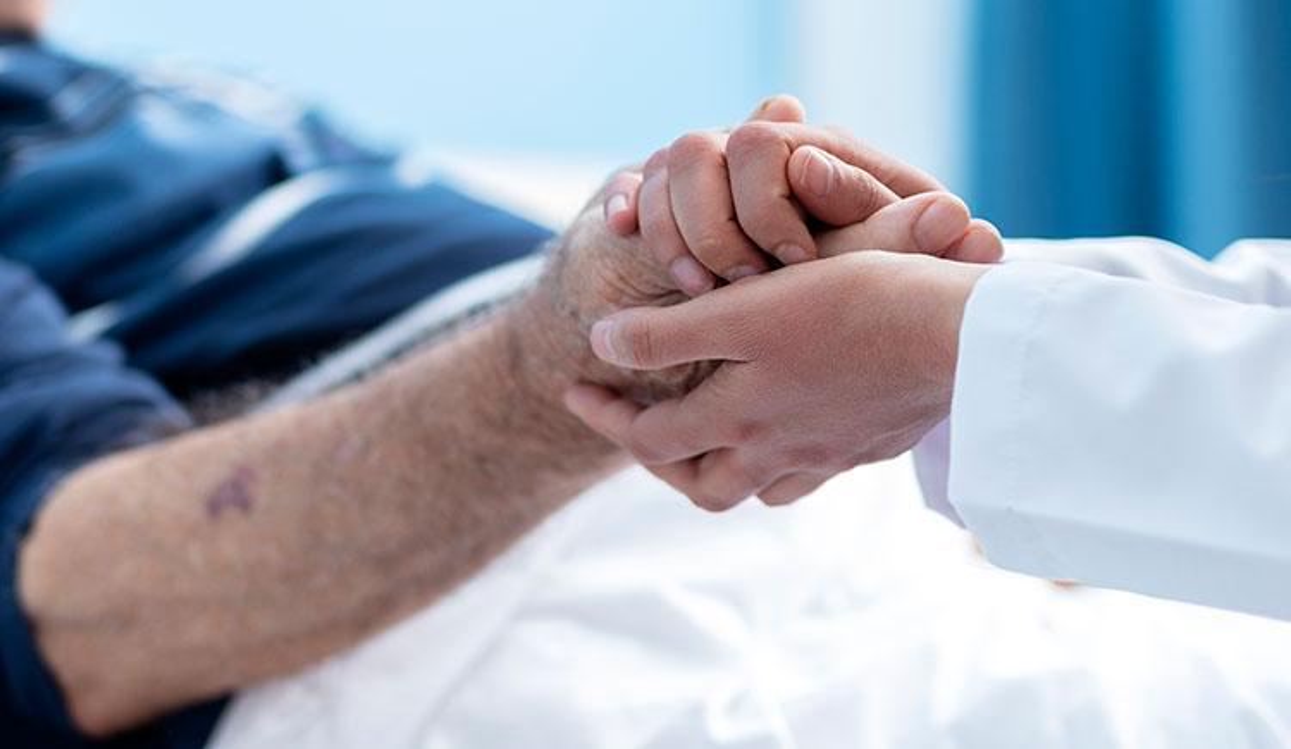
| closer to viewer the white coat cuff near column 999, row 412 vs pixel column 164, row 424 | the white coat cuff near column 999, row 412 |
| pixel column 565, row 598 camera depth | 1.4 metres |
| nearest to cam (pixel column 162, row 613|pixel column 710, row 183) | pixel column 710, row 183 |
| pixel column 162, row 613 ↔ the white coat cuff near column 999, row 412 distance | 0.5 metres |
